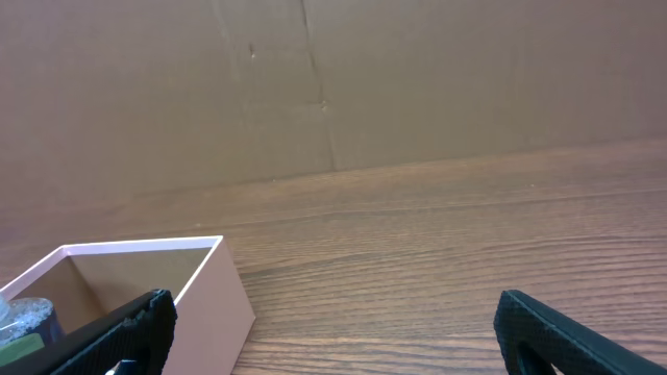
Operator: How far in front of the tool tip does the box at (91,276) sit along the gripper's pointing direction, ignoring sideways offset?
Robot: 20.5 cm
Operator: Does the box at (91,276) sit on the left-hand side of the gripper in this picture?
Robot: yes
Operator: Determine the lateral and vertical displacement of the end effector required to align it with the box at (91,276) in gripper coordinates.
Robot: left: 25.1 cm, down: 16.0 cm
